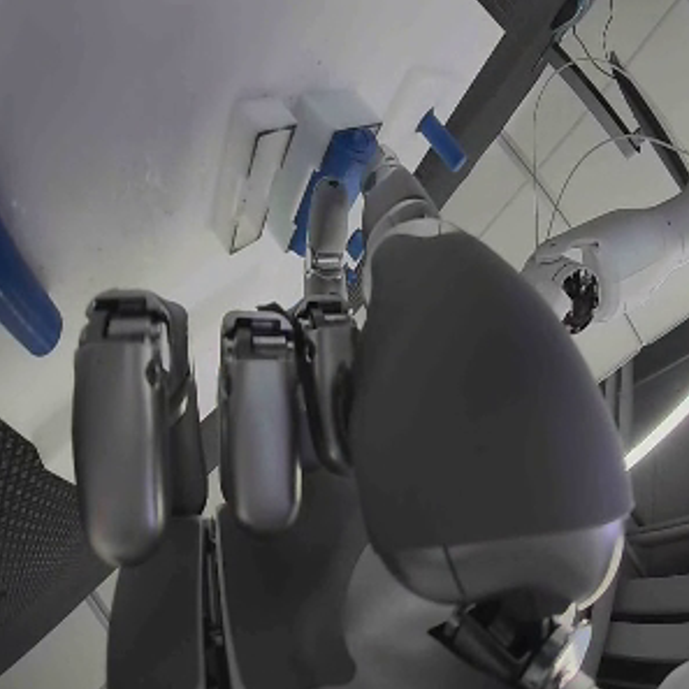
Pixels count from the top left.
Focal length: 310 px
Q: How far is pixel [474, 47] to pixel [207, 117] in mm? Roughly is fine.
A: about 223 mm
Q: Compare the depth of pixel [550, 258] and pixel [474, 47]. Which is farther?
A: pixel [550, 258]
Q: What's the distance to pixel [207, 117] from the camera position in mm? Roughly is fine.
A: about 82 mm
Q: Estimate the distance that separates pixel [200, 279] and pixel [550, 258]. Measure in mm. Roughly is fine.
A: about 370 mm
Q: What's the distance to pixel [200, 279] from the camera position in mm? Roughly is fine.
A: about 147 mm
